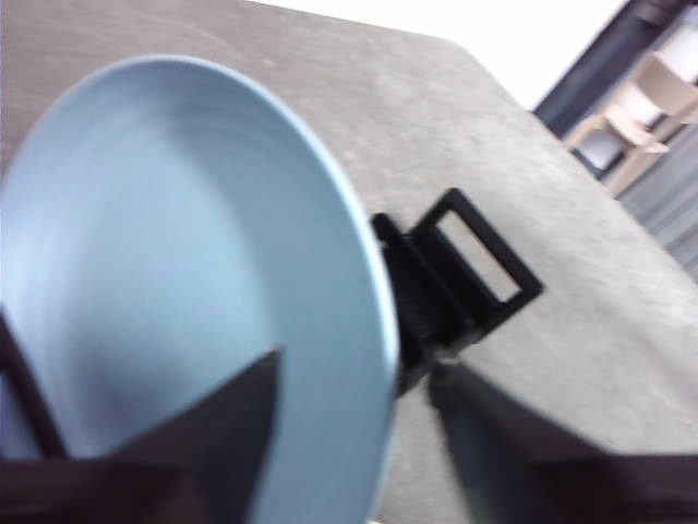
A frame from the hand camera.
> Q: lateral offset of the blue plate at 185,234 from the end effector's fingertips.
The left/right gap between the gripper fingers and the blue plate at 185,234 measures 7 cm left.
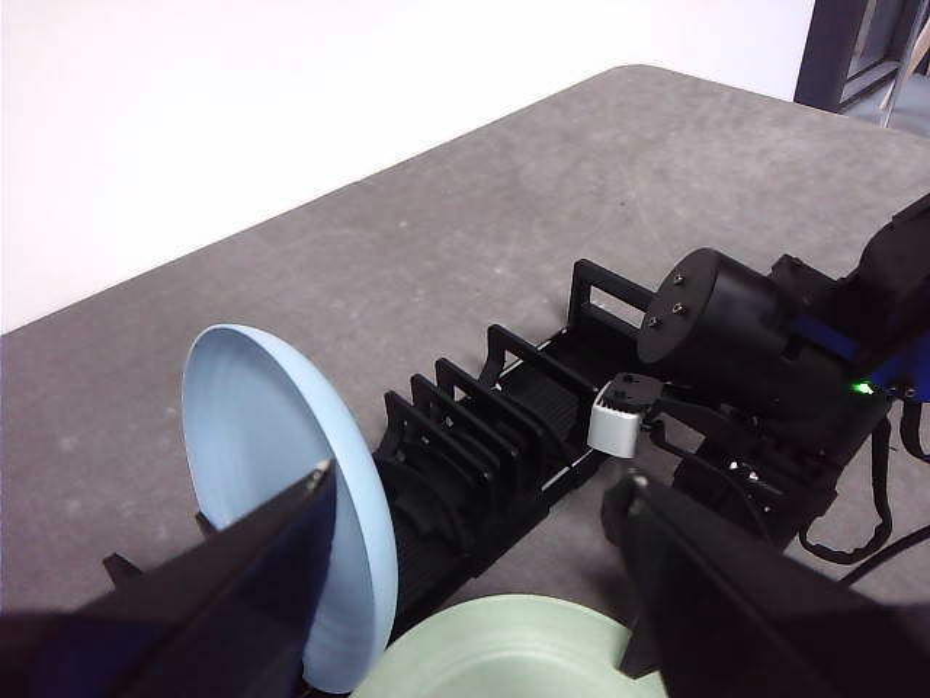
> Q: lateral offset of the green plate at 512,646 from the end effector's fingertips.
The left/right gap between the gripper fingers and the green plate at 512,646 measures 2 cm right.
